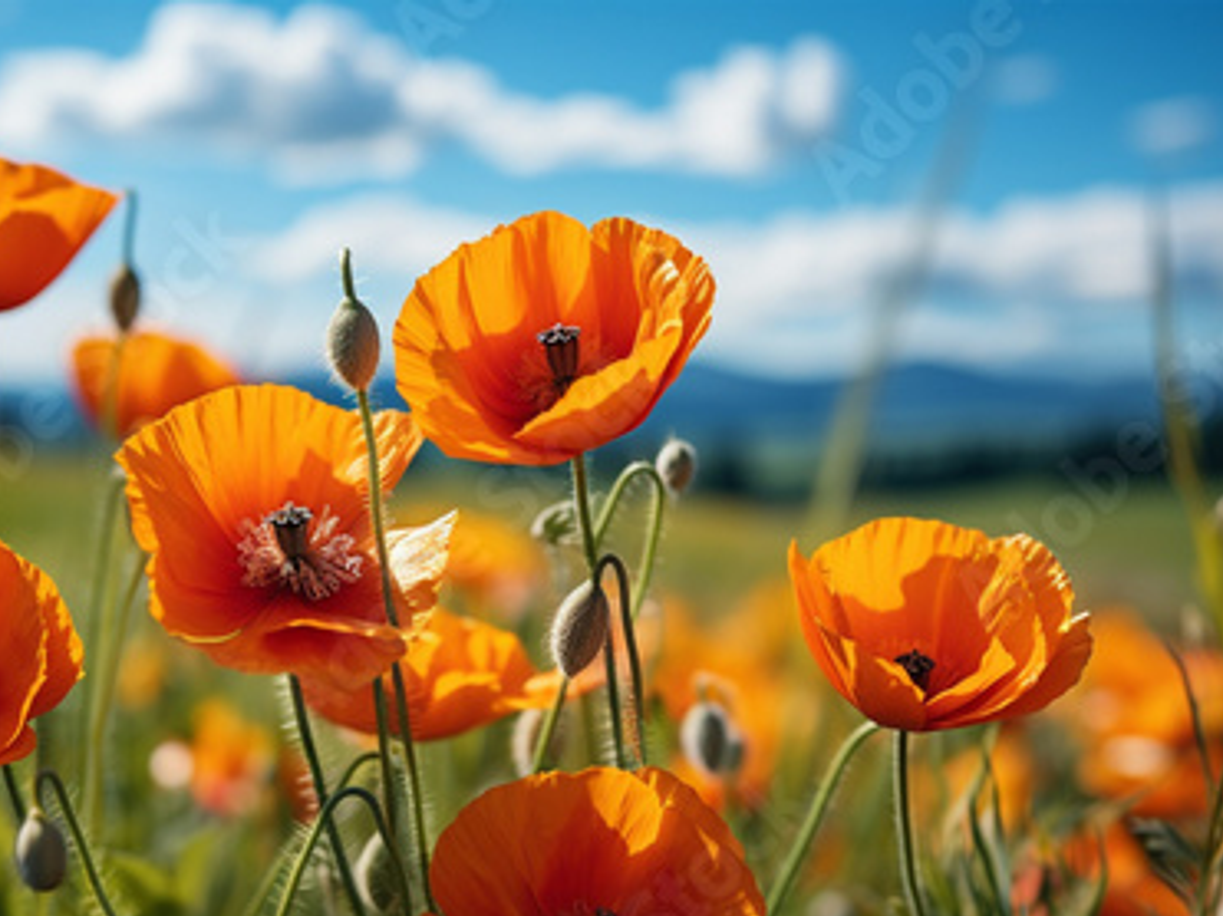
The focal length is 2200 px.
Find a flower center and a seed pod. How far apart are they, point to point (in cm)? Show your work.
Flower center: at (298, 551), depth: about 41.0 cm
Seed pod: at (351, 334), depth: about 39.9 cm
Offset across the image: about 4.1 cm
Depth offset = 41.0 - 39.9 = 1.1 cm
Distance = sqrt(offset across the image^2 + depth offset^2) = sqrt(4.1^2 + 1.1^2) = 4.2 cm
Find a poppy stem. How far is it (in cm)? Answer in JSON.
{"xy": [393, 621], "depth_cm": 39.0}
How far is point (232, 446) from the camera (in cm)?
41.6
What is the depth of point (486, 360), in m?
0.426
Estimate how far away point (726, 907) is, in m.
0.393
